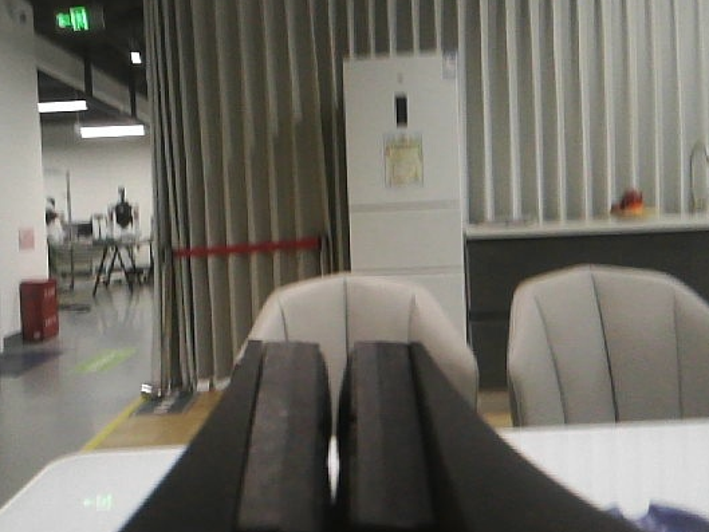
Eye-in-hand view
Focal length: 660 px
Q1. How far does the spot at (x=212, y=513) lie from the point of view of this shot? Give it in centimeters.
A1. 7.0 centimeters.

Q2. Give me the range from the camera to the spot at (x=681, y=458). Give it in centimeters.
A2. 80.1 centimeters.

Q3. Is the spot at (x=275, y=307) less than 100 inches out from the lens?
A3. Yes.

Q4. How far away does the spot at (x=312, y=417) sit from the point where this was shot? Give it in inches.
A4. 3.5 inches.

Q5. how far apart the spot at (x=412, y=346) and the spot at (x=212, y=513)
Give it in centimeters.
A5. 4.6 centimeters.

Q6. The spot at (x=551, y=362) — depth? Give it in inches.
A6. 51.9 inches.

